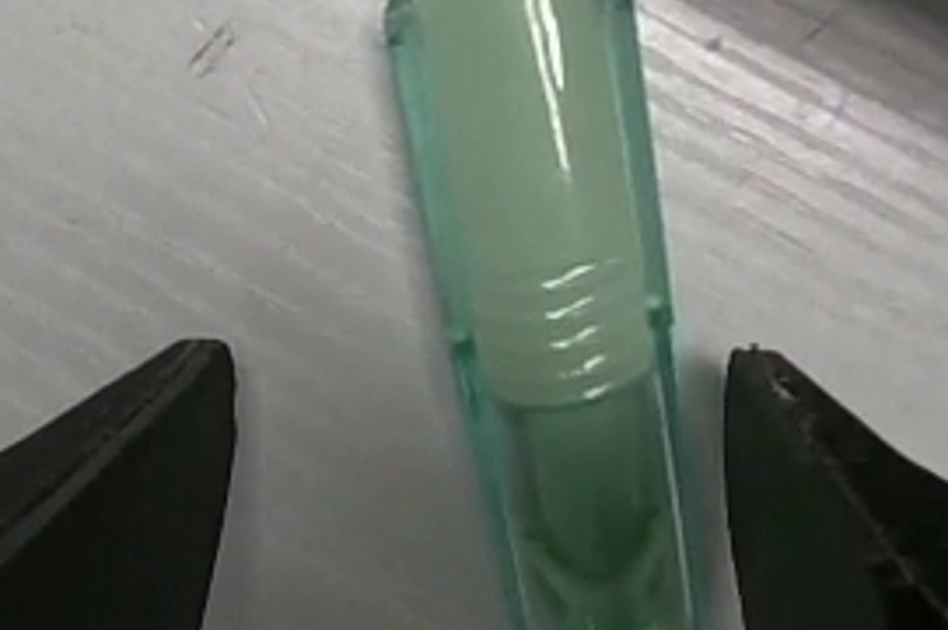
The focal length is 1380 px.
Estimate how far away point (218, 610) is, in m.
0.158
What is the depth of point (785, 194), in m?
0.160
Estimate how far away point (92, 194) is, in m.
0.157
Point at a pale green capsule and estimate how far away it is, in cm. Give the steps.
Position in the image: (512, 36)
Endpoints: (454, 348), (671, 309)
Apparent size = √((671 - 454)² + (348 - 309)²) = 220 px
True size ≈ 2.4 cm
Distance = focal length × true size / apparent size = 1380 × 2.4 / 220 = 15.1 cm
